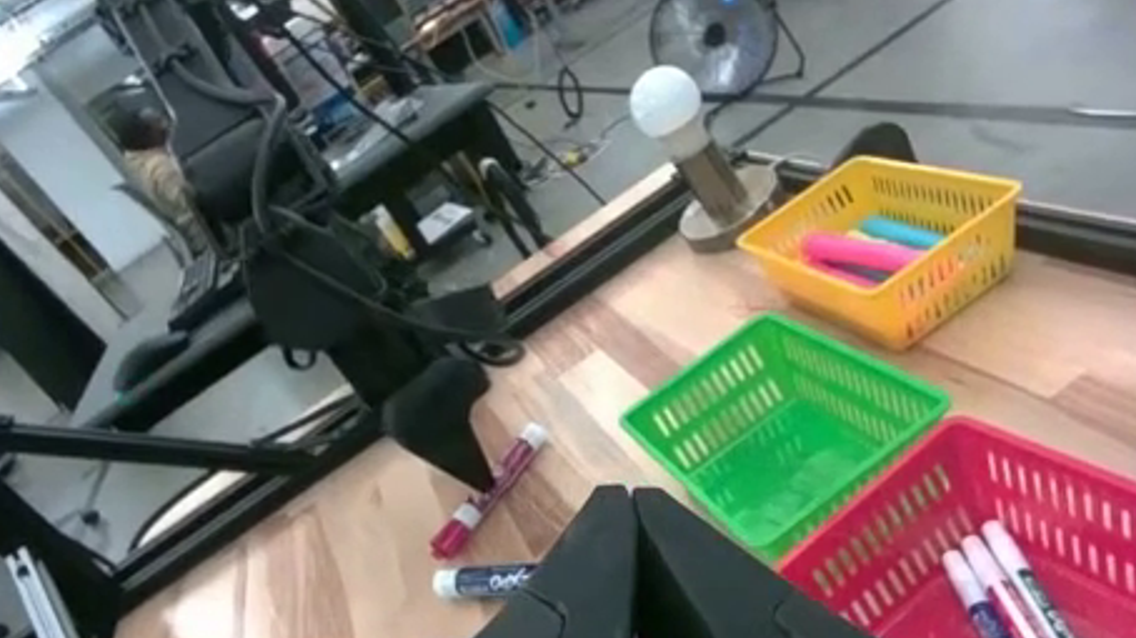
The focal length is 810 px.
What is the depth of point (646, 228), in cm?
77.1
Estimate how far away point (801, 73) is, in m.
3.452
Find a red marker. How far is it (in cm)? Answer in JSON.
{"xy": [466, 519], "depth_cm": 54.7}
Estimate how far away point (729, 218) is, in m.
0.687
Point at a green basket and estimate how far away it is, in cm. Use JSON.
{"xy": [789, 416], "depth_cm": 47.8}
